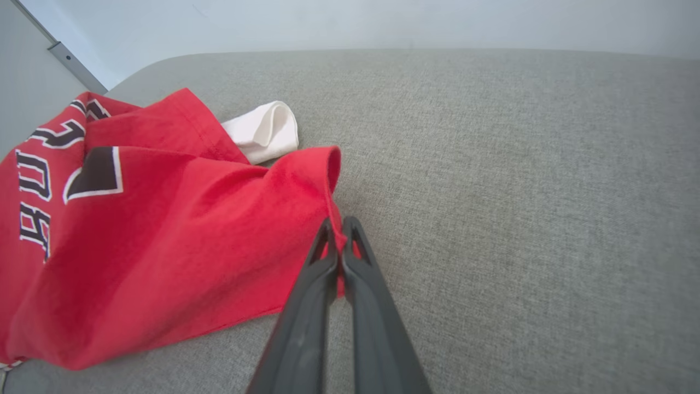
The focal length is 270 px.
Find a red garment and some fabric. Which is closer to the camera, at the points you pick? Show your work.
Red garment: pixel (154, 256), depth ≈ 13.2 cm
Fabric: pixel (261, 130), depth ≈ 18.0 cm
Compare the depths: 13.2 < 18.0
Answer: red garment
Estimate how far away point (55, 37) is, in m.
0.703
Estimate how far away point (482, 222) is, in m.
0.134
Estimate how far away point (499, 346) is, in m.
0.105
